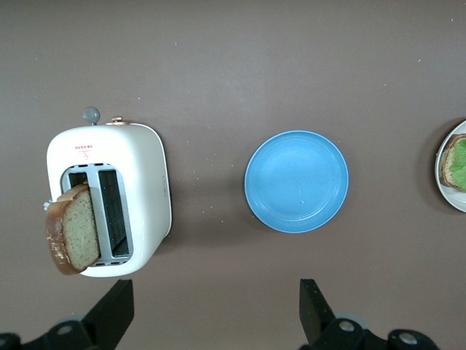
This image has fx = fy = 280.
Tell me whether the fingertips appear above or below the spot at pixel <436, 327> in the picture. above
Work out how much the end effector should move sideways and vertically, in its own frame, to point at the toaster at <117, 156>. 15.2 cm left, 7.3 cm up
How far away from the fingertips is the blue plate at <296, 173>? 41.3 cm
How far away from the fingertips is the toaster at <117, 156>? 28.4 cm
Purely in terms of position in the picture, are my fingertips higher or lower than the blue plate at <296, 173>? lower
